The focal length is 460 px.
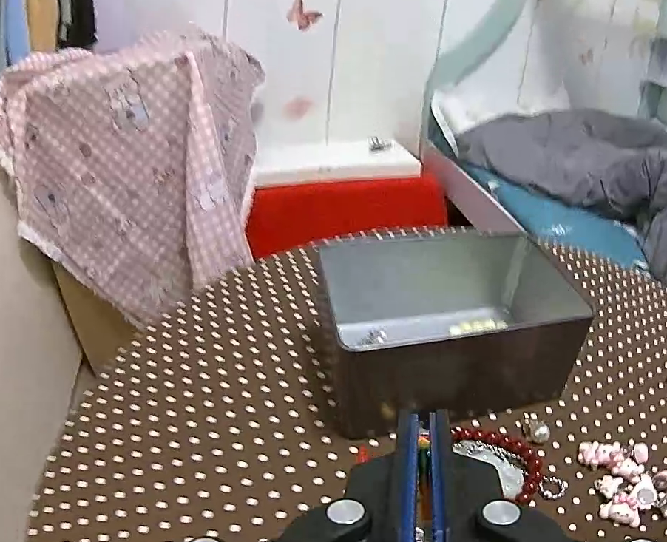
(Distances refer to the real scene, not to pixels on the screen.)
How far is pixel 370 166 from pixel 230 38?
0.687m

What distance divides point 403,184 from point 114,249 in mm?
923

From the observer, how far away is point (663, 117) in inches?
67.75

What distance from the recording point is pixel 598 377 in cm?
26.3

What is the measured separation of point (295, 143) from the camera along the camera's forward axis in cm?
167.8

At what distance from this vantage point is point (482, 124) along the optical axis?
1.456 m

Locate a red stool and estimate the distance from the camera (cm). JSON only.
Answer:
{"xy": [345, 208], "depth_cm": 148.6}

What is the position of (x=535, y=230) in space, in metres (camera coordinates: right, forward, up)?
(0.501, 1.064, 0.109)

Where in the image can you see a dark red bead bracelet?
(509, 452)

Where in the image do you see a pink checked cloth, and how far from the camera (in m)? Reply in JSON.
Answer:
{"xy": [123, 164], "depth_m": 0.885}

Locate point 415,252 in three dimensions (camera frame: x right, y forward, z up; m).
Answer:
(0.051, 0.285, 0.012)

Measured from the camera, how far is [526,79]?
166.7 cm

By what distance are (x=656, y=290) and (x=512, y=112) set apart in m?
1.537

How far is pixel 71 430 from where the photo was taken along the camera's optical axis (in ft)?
0.765

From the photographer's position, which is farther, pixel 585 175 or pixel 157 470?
pixel 585 175

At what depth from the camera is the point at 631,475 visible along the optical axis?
192mm

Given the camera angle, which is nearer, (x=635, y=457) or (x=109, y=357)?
(x=635, y=457)

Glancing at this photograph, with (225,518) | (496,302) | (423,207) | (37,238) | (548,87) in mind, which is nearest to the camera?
(225,518)

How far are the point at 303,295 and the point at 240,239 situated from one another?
0.668 metres

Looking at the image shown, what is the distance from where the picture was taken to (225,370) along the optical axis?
28.0 centimetres

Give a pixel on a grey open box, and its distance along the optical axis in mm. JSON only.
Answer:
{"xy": [458, 304], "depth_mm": 315}

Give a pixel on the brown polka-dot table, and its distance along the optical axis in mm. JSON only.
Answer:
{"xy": [197, 444], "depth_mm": 231}
